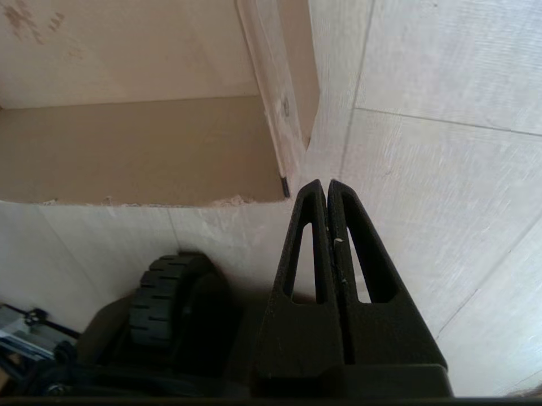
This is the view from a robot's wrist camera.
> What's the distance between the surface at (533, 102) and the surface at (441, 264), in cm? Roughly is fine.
They're about 22 centimetres apart.
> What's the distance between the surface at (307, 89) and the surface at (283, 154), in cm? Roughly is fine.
They're about 8 centimetres apart.
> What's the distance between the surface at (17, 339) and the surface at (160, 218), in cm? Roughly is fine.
They're about 60 centimetres apart.
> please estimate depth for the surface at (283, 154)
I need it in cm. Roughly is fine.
Around 19 centimetres.
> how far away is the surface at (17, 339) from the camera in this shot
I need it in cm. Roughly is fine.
82 centimetres or so.
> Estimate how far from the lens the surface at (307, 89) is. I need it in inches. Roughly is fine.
10 inches.
